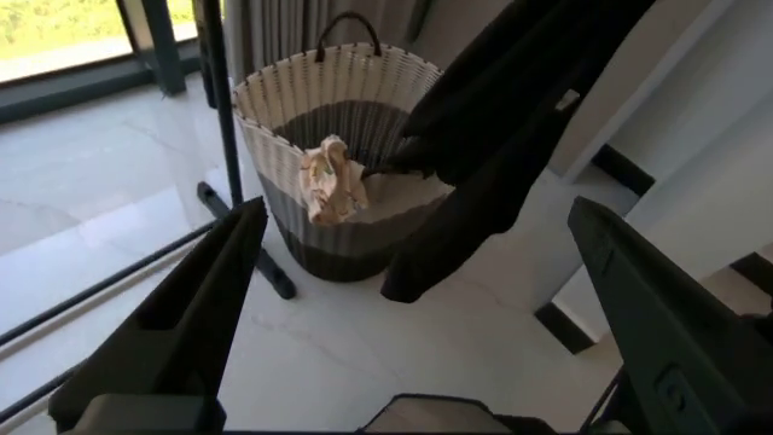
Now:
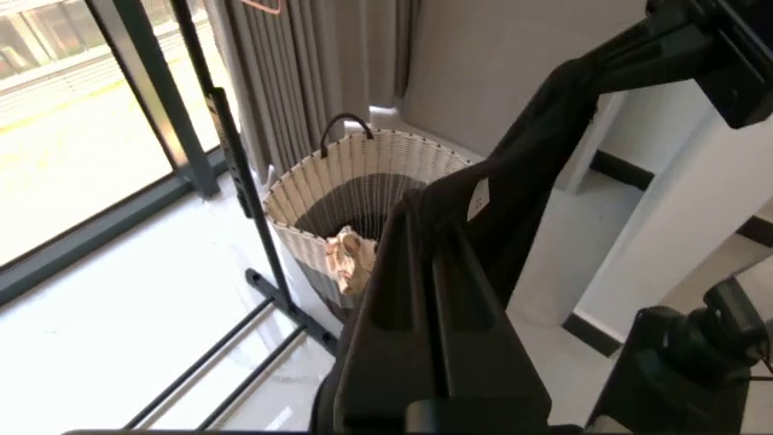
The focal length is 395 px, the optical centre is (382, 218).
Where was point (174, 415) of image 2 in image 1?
[77, 329]
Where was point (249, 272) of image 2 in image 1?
[202, 186]
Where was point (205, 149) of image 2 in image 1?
[178, 38]
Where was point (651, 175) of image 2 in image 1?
[652, 180]
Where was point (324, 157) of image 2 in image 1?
[318, 62]
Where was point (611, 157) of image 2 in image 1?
[616, 153]
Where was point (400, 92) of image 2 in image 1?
[410, 38]
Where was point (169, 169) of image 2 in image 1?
[128, 49]
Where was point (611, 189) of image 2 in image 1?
[607, 187]
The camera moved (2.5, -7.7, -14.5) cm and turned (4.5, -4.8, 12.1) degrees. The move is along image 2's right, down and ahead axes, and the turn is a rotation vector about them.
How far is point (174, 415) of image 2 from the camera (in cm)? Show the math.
Match in image 1: (77, 329)
Lens distortion: small
Corrected for the turn = (77, 329) rotated by (-4.5, 4.8, -12.1) degrees = (150, 413)
Shift in x = 150 - 174 = -24 px
Pixels from centre = 150 - 382 = -232 px
Depth = (focal length * move right - pixels from centre * move ahead) / shift = (395 * 2.5 - (-232) * (-14.5)) / (-24) = (987.5 - 3364) / (-24) = -2376.5 / (-24) = 99.0 cm
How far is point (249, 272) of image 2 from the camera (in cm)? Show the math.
Match in image 1: (202, 186)
Lens distortion: small
Corrected for the turn = (202, 186) rotated by (-4.5, 4.8, -12.1) degrees = (241, 251)
Shift in y = 251 - 272 = -21 px
Pixels from centre = 251 - 218 = 33 px
Depth = (focal length * move down - pixels from centre * move ahead) / shift = (395 * (-7.7) - 33 * (-14.5)) / (-21) = (-3041.5 - (-478.5)) / (-21) = -2563 / (-21) = 122.0 cm
